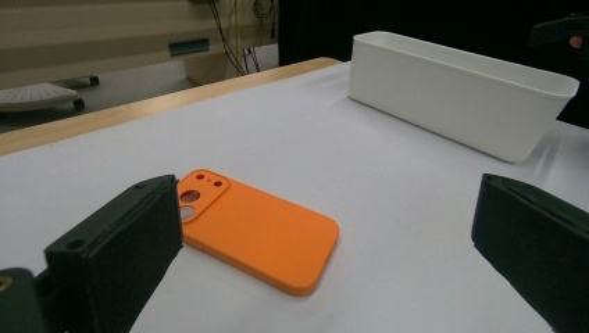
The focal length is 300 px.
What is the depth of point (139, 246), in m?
0.07
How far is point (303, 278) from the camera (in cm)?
20.8
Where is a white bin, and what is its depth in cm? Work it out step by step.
Location: (459, 97)
Endpoints: (350, 73), (553, 122)
Size in pixels = √((553 − 350)² + (122 − 73)²) = 209 px
True size ≈ 25.8 cm
Distance from the camera = focal length × true size ÷ size in pixels = 300 × 25.8 ÷ 209 = 37.0 cm
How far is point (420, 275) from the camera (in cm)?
23.0
